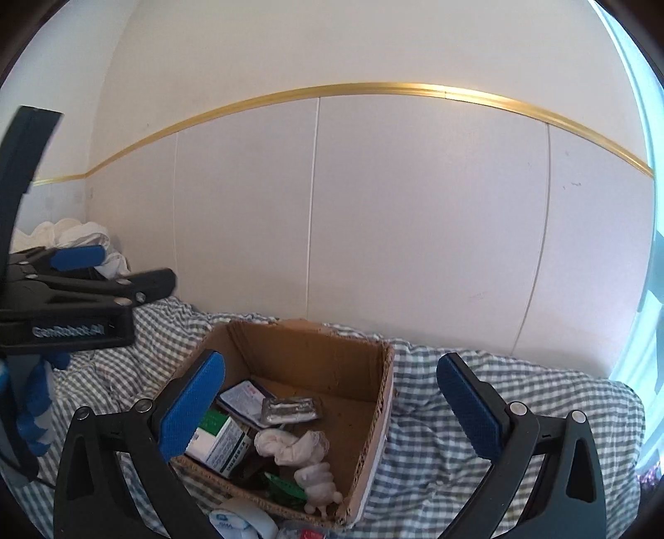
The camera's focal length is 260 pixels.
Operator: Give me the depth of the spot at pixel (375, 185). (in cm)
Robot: 35.5
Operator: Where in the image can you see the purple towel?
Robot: Not visible
